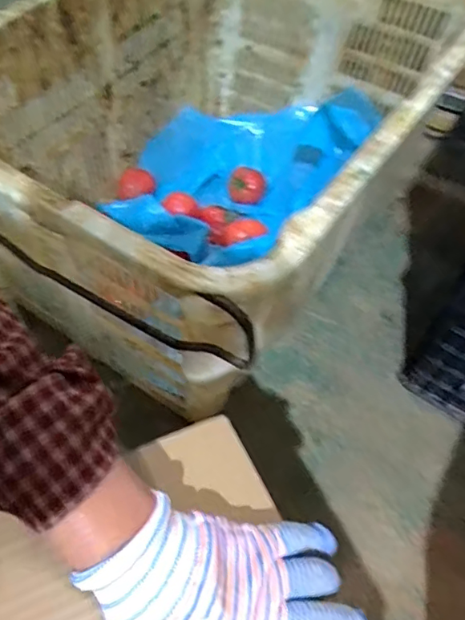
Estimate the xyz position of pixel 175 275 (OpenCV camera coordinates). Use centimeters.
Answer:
(-4.3, -2.6, 38.3)

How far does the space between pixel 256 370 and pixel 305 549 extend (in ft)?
1.441

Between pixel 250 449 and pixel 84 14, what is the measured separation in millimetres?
621

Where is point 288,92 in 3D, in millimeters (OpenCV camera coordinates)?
(98, -397, 971)

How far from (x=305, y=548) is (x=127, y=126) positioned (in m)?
0.744

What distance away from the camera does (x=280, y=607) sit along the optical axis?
26.9 cm

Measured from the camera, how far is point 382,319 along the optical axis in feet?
2.766

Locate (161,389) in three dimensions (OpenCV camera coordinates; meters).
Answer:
(-0.091, 0.101, 0.642)

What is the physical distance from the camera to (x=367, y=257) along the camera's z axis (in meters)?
0.916

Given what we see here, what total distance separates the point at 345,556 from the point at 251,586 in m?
0.425

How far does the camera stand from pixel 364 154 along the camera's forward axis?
47.9cm

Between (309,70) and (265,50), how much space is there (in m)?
0.083

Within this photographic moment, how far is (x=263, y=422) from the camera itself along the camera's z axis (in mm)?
721

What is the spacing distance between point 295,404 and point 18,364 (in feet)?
1.745

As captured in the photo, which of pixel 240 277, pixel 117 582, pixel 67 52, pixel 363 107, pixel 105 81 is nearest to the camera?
pixel 117 582

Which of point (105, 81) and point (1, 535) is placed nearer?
point (1, 535)

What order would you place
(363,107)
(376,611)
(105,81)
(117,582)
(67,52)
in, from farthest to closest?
(363,107) > (105,81) > (67,52) > (376,611) > (117,582)

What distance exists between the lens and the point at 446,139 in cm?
110.8

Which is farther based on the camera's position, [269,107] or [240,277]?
[269,107]

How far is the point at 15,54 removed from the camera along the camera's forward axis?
593 mm

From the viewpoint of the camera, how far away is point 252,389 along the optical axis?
2.402 feet

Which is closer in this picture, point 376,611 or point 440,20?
point 376,611

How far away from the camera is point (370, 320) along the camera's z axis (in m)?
0.836
